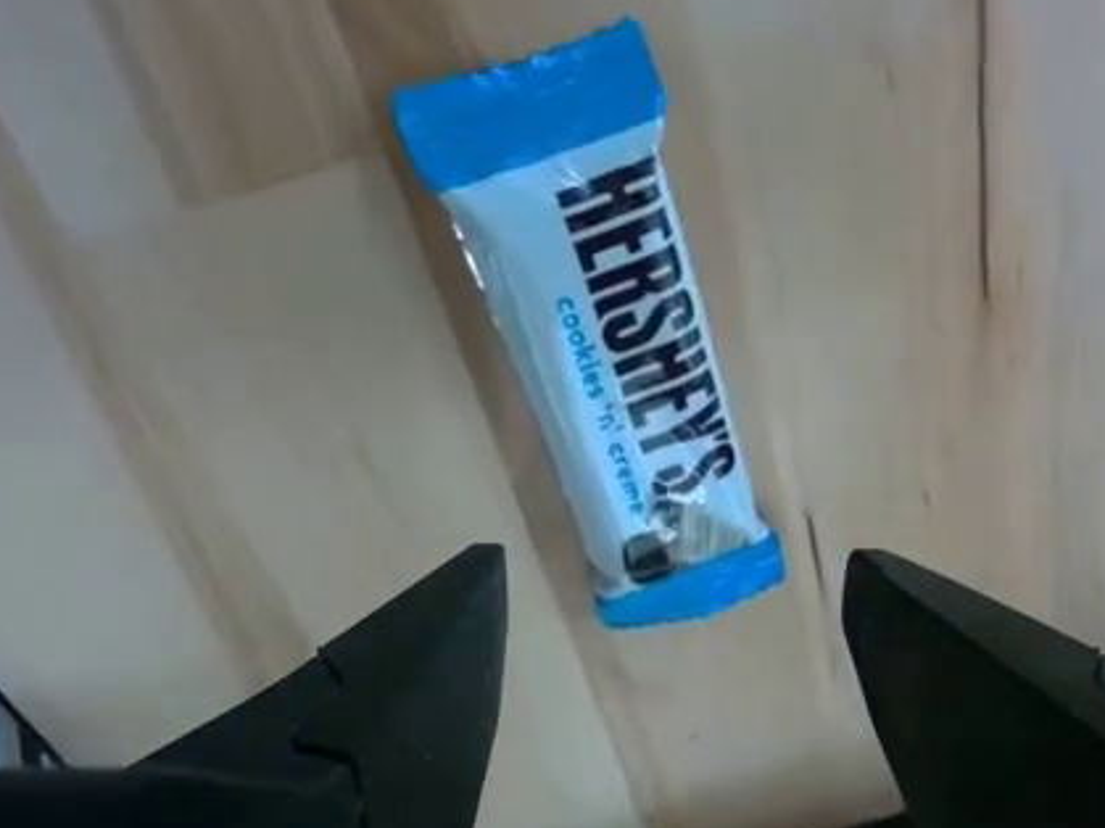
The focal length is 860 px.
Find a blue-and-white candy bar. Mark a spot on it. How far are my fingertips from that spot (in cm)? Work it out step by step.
Where the fingertips would meet: pixel (704, 593), depth: about 10.9 cm
Blue-and-white candy bar: pixel (602, 349), depth: about 12.1 cm
Forward = object depth - fingertip depth = 12.1 - 10.9 = 1.2 cm
Right of the fingertips: about -1.3 cm
Down from the fingertips: about -3.2 cm
Total distance = sqrt(forward^2 + right^2 + down^2) = sqrt(1.2^2 + (-1.3)^2 + (-3.2)^2) = 3.7 cm
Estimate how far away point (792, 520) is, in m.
0.153
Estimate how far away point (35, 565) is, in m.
0.137
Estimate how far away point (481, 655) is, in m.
0.090
